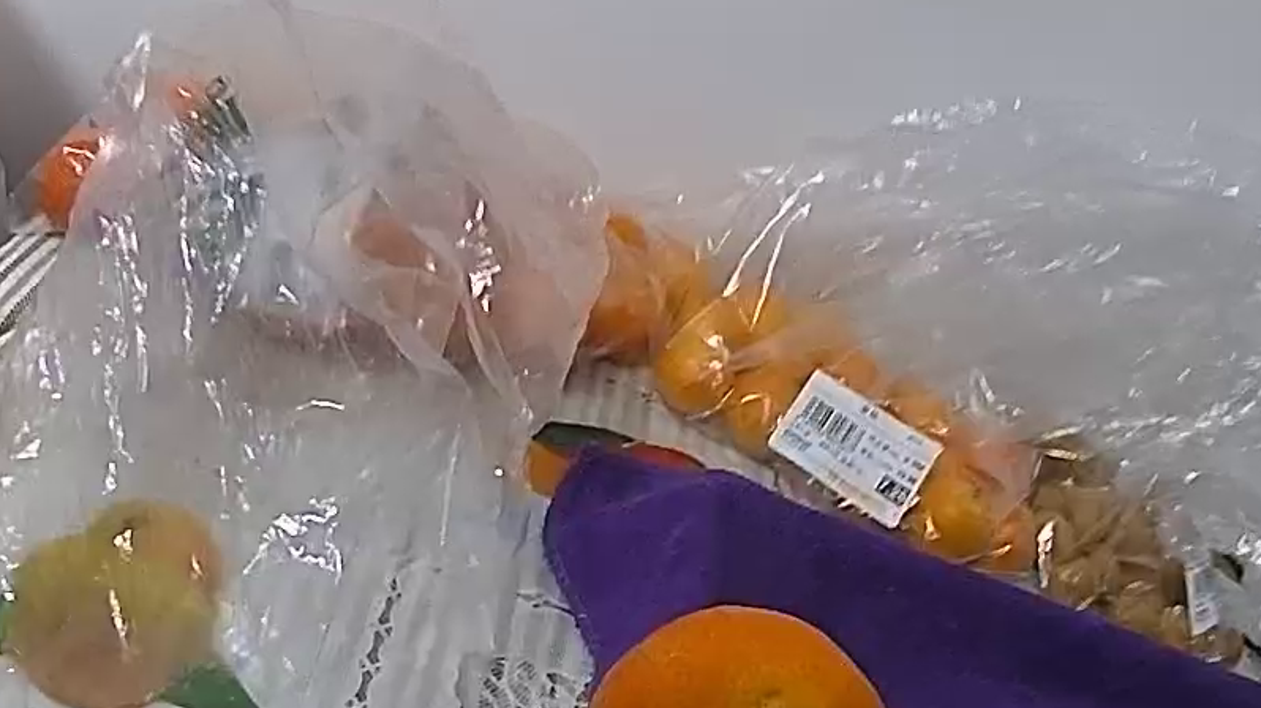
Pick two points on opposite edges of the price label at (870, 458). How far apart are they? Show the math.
Physical span ≈ 5.9 cm
Edge pixels: (789, 408), (922, 491)
Apparent span = √((922 − 789)² + (491 − 408)²) = 157 px
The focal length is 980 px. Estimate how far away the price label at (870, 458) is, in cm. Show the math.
Distance from the camera = focal length × physical span ÷ apparent span = 980 × 5.9 ÷ 157 = 36.8 cm
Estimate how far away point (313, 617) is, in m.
0.235
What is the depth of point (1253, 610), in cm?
37.2
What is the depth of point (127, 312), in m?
0.206
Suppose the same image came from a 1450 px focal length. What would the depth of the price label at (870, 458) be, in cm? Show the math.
Distance from the camera = focal length × physical span ÷ apparent span = 1450 × 5.9 ÷ 157 = 54.5 cm
